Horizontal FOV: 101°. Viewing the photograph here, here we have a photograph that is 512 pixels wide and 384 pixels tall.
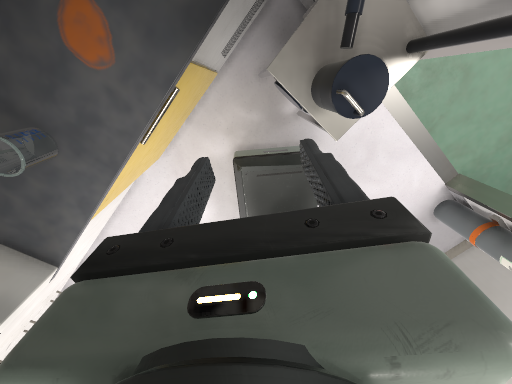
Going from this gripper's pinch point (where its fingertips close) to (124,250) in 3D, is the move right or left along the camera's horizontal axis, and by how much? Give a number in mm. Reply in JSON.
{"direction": "left", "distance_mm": 46}

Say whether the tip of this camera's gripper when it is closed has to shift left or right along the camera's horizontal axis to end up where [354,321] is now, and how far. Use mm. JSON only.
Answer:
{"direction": "right", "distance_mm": 20}

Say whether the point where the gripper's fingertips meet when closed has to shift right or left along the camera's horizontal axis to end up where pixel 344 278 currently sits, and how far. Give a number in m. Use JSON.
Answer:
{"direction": "right", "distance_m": 0.021}

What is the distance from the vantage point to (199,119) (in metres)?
1.222

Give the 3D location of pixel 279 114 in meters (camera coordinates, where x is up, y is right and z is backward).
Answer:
(0.454, 0.138, -1.234)

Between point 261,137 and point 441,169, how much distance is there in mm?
1277

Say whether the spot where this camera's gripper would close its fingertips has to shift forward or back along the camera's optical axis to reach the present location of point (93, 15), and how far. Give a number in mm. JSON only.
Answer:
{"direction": "forward", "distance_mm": 101}

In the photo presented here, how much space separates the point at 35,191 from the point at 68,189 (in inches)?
2.38

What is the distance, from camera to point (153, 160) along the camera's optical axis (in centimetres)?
106.3

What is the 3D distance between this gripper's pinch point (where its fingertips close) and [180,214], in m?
0.089

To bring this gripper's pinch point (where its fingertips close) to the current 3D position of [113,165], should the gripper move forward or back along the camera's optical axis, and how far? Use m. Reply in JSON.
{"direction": "forward", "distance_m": 0.198}

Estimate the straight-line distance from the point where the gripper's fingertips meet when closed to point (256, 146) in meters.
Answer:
1.159

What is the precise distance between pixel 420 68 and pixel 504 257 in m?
1.155

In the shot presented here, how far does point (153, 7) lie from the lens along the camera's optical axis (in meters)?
0.285

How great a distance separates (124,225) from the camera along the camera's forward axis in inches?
60.05

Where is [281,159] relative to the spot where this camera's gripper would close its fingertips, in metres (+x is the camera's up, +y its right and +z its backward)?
(0.147, 0.137, -0.940)

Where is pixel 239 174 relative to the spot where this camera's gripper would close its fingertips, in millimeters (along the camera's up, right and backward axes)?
(67, -88, -945)

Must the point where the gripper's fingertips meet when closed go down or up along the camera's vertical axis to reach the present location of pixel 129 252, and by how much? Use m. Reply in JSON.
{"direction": "down", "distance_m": 0.048}

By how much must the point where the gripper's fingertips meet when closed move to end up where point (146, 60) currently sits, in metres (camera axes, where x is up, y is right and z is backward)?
(0.168, -0.162, -0.128)

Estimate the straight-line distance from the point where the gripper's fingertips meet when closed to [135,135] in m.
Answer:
0.279
